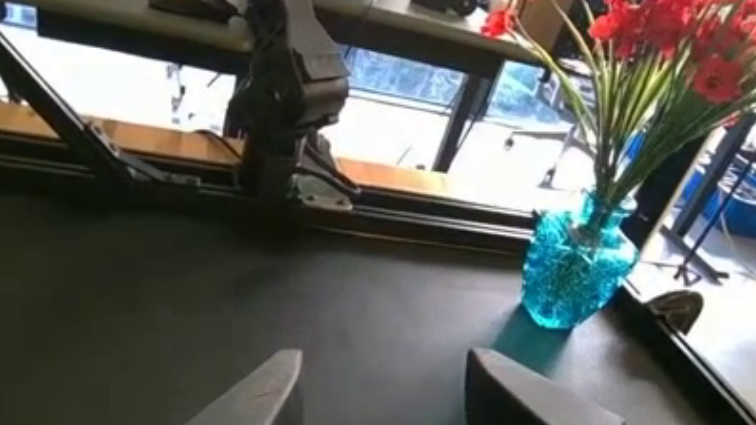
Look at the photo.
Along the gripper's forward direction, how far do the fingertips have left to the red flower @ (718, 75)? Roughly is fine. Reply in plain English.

The axial distance from the jaws to the red flower @ (718, 75) is 32cm.

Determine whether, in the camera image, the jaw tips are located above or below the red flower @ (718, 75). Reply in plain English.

In the camera image, the jaw tips are below the red flower @ (718, 75).

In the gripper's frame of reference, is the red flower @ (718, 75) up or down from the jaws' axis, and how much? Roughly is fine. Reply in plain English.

In the gripper frame, the red flower @ (718, 75)'s up/down displacement from the approach line is 3cm up.

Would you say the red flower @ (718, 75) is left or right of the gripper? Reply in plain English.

Relative to the gripper, the red flower @ (718, 75) is on the right.

